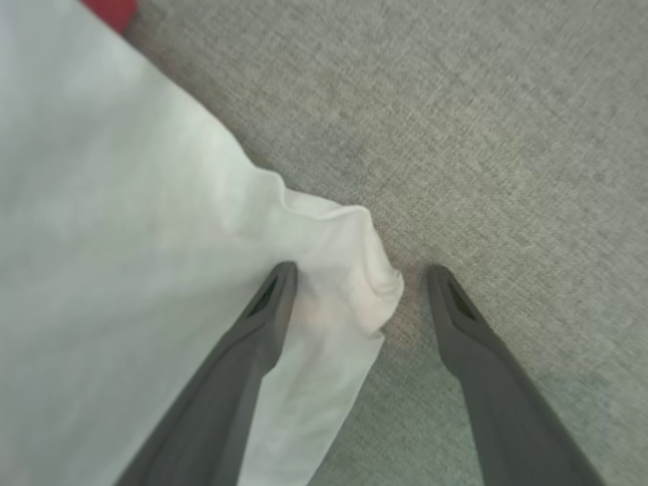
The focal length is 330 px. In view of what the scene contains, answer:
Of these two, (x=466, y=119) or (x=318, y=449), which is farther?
(x=318, y=449)

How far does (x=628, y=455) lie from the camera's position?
0.10 meters

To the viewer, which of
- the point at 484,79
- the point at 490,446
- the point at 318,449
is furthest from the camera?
the point at 318,449

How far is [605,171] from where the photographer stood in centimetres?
8.5

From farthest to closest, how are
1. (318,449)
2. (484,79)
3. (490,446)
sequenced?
(318,449), (484,79), (490,446)

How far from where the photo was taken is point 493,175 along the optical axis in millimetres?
86

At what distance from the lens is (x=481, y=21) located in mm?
79

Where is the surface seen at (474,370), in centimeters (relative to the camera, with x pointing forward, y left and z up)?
(6.9, -3.3, -2.8)

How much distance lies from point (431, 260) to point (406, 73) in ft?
0.16

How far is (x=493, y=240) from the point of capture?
8.9cm

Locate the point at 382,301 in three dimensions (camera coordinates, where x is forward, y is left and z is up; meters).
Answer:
(0.093, -0.017, -0.016)

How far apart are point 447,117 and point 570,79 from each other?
3.5 centimetres

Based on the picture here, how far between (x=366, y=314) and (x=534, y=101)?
73 mm

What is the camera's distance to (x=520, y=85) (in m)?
0.08

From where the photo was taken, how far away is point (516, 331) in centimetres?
9.3

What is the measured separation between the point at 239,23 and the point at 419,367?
0.10 metres

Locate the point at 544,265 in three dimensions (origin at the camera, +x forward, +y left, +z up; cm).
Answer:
(9.0, -6.3, -0.6)

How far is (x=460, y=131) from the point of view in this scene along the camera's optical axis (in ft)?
0.27

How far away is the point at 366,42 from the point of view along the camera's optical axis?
0.264 ft

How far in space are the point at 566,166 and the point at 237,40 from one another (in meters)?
0.09

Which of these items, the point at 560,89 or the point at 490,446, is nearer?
the point at 490,446

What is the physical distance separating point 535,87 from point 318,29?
58mm
